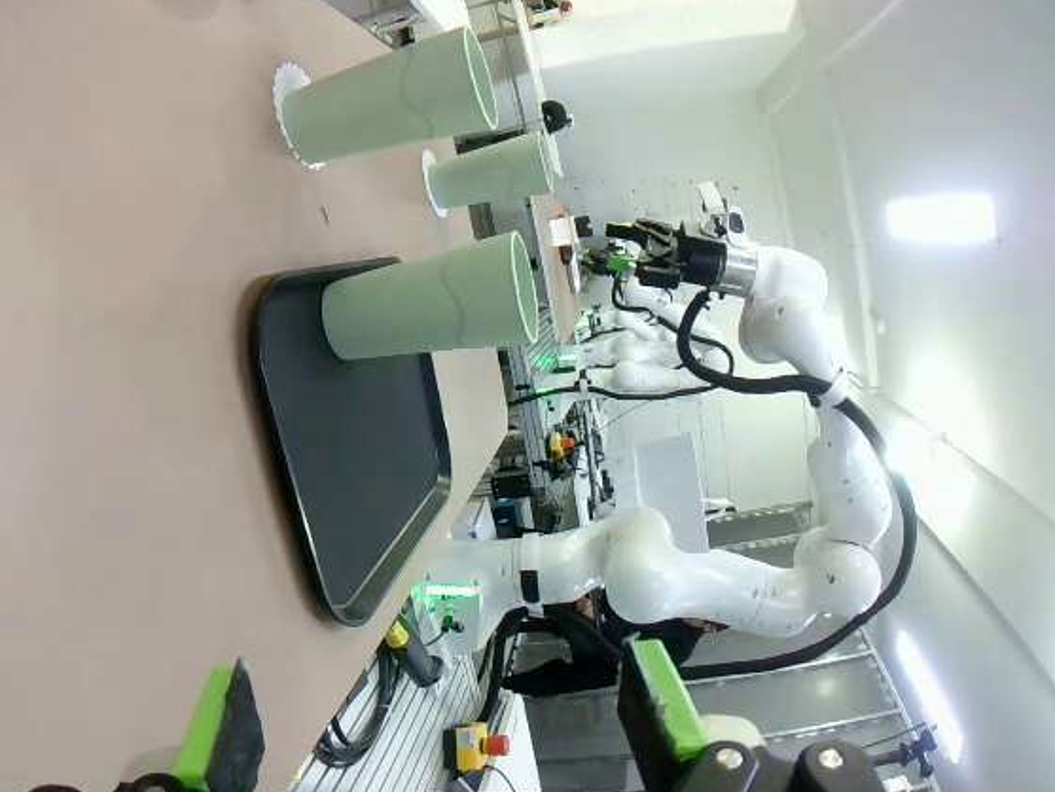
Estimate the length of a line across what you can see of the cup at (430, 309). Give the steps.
Actual span ≈ 6.8 cm
Edges: (419, 261), (439, 349)
Apparent span = √((439 - 419)² + (349 - 261)²) = 90 px
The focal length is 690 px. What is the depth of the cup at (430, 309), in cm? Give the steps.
Distance from the camera = focal length · actual span / apparent span = 690 · 6.8 / 90 = 52.1 cm
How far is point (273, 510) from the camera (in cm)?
43.3
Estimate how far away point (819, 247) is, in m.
4.163
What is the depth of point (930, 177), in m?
2.406
